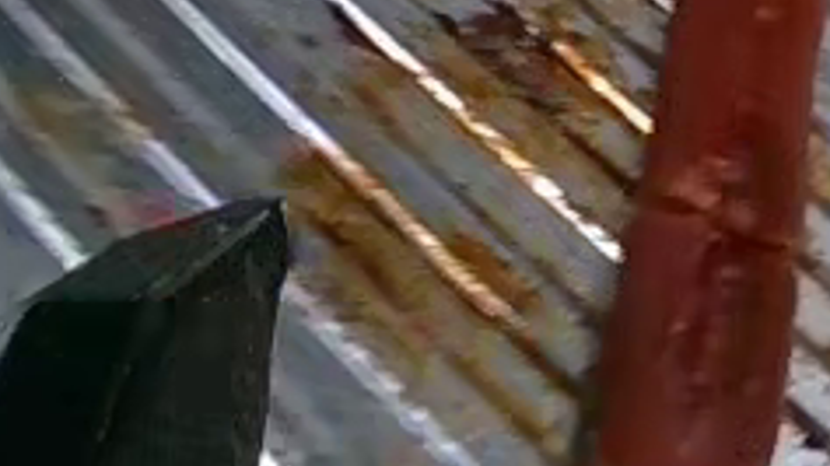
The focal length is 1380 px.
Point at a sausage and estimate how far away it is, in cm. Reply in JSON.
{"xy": [698, 341], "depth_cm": 12.3}
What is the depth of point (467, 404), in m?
0.130
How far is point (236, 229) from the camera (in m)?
0.094
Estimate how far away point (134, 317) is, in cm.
7.5
